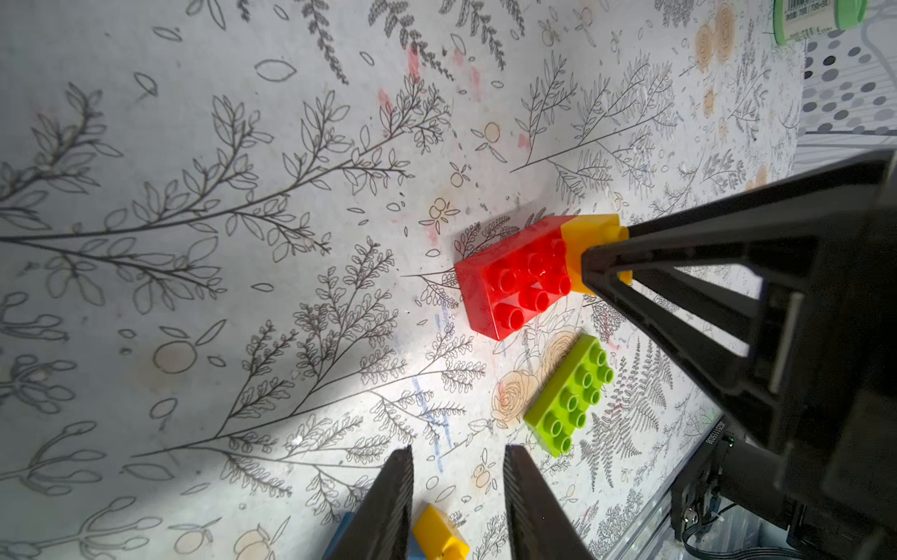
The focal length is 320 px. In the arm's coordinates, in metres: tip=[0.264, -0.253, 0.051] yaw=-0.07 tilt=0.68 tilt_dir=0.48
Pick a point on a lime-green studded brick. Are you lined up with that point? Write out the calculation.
Lime-green studded brick: pixel (571, 393)
Where the gripper would land if lowered vertically: (396, 401)
Offset right in the image ≈ 0.100 m
Offset up in the image ≈ -0.019 m (measured parallel to the ground, though from here the point appears above the landing spot)
Image right, in the arm's axes = (cos(yaw), sin(yaw)) = (cos(-0.07), sin(-0.07)) = (0.998, -0.070)
Image up, in the arm's axes = (-sin(yaw), cos(yaw)) = (0.070, 0.998)
Move = offset right · image right + offset up · image up = 0.100 · (0.998, -0.070) + (-0.019) · (0.070, 0.998) = (0.098, -0.026) m
New position = tip + move = (0.264, -0.253) + (0.098, -0.026) = (0.362, -0.279) m
Length of the move = √(0.098² + (-0.026)²) = 0.101 m
Lined up (within 0.02 m)? 0.101 ≥ 0.02, so no
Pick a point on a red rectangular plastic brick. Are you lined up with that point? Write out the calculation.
Red rectangular plastic brick: pixel (512, 278)
Where the gripper would land if lowered vertically: (396, 401)
Offset right in the image ≈ 0.042 m
Offset up in the image ≈ 0.046 m
Image right, in the arm's axes = (cos(yaw), sin(yaw)) = (cos(-0.07), sin(-0.07)) = (0.998, -0.070)
Image up, in the arm's axes = (-sin(yaw), cos(yaw)) = (0.070, 0.998)
Move = offset right · image right + offset up · image up = 0.042 · (0.998, -0.070) + 0.046 · (0.070, 0.998) = (0.045, 0.043) m
New position = tip + move = (0.264, -0.253) + (0.045, 0.043) = (0.309, -0.210) m
Length of the move = √(0.045² + 0.043²) = 0.062 m
Lined up (within 0.02 m)? 0.062 ≥ 0.02, so no
